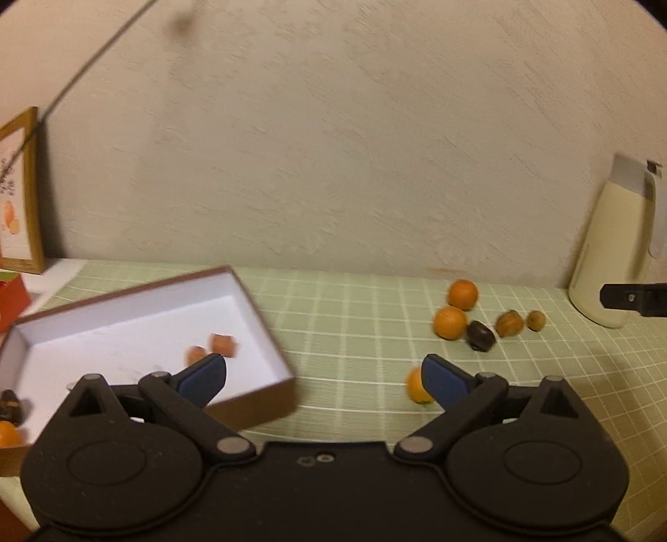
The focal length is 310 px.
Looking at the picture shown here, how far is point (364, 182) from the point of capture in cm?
42.3

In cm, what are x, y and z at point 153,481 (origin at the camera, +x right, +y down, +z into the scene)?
(-3.3, 3.8, 4.4)

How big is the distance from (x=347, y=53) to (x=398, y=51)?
2.77 inches

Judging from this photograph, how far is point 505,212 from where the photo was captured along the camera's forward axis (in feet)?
1.38

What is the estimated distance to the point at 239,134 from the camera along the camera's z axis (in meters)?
0.40

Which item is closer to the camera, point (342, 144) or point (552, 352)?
point (552, 352)

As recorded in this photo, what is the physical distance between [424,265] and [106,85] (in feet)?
2.06

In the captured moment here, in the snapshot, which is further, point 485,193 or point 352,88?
point 485,193

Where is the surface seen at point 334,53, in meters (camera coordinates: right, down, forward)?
(0.010, -0.310, 0.334)

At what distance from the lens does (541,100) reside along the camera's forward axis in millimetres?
325

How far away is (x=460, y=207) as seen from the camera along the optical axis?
0.43 metres

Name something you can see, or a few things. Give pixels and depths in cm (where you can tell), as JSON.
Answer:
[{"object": "dark fruit", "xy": [8, 405]}, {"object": "red box", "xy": [13, 296]}, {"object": "white-lined box", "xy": [160, 327], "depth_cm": 33.4}, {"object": "black cable", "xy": [96, 56]}, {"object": "orange fruit", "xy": [8, 434]}]

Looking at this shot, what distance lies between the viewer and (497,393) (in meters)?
0.08

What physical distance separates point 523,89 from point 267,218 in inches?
17.53

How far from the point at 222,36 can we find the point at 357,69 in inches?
7.96

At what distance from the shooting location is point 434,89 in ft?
1.14

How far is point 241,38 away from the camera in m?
0.33

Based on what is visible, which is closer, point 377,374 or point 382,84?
point 377,374
